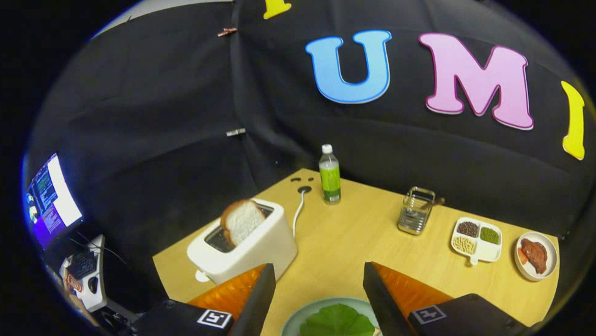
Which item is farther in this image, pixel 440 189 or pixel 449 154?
pixel 440 189

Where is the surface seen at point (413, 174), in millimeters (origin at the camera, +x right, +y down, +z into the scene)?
(386, 18, 595)

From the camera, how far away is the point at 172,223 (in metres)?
0.836

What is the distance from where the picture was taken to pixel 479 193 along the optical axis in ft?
1.430

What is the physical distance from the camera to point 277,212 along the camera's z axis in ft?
1.241

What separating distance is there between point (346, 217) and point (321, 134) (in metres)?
0.401

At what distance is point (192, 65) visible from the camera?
30.83 inches

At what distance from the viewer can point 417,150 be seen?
1.818 ft

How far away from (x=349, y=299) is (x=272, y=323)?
0.533 ft

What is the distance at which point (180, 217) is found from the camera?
2.834ft

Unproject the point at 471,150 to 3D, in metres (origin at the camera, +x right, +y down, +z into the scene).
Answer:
(0.500, -0.077, 0.422)

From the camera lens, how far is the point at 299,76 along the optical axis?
73.2 cm

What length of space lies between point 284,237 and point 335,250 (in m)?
0.149

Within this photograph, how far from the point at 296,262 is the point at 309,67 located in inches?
29.40

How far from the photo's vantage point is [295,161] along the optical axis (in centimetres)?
98.0

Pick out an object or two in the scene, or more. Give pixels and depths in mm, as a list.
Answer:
- bread slice (242, 221): 340 mm
- toaster (253, 248): 311 mm

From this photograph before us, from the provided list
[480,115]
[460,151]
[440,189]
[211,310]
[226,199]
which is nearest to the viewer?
[211,310]

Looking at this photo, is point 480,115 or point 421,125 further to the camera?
point 421,125
